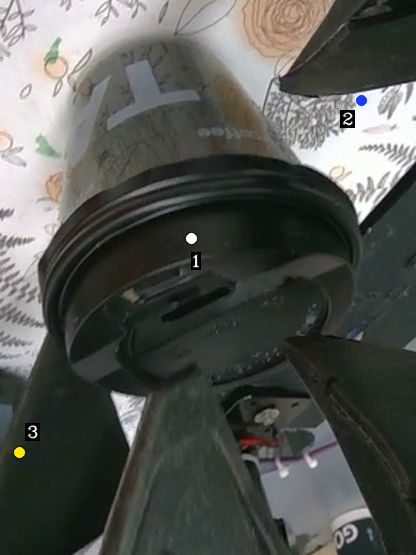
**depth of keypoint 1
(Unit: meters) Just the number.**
0.126

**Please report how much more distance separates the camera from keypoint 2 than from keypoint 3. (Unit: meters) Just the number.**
0.043

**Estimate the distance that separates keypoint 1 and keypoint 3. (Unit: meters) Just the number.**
0.113

